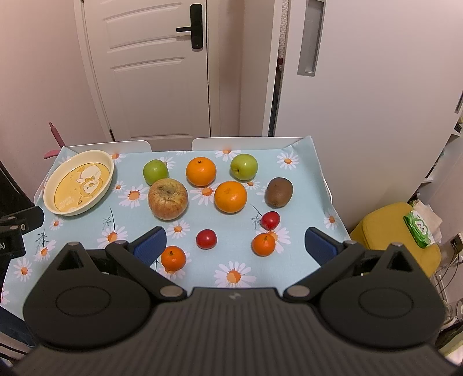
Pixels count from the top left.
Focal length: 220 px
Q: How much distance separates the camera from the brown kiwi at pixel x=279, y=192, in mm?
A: About 385 mm.
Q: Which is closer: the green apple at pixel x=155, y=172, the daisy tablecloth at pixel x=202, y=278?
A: The daisy tablecloth.
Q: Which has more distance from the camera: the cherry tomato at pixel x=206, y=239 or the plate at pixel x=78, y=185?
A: The plate.
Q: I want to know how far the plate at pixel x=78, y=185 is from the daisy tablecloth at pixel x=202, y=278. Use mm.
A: About 366 mm.
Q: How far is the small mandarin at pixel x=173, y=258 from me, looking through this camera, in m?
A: About 0.296 m.
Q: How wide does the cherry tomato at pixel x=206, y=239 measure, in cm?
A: About 3.5 cm.
